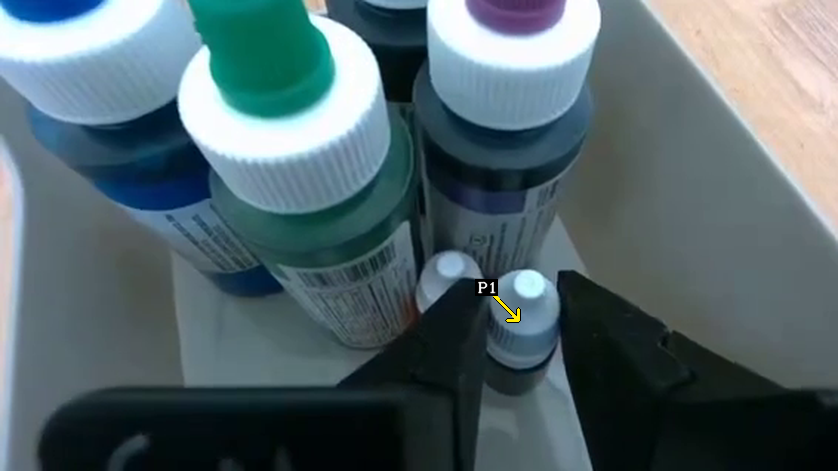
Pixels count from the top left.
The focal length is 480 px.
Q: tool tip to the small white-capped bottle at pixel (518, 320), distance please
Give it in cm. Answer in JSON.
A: {"estimate_cm": 1.4}
